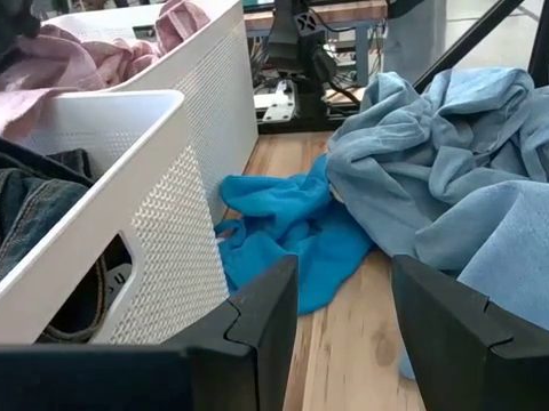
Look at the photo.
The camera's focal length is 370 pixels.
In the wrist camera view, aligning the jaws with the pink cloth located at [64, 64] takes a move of 209 mm to the left and 64 mm up.
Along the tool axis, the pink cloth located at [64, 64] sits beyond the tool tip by 212 mm.
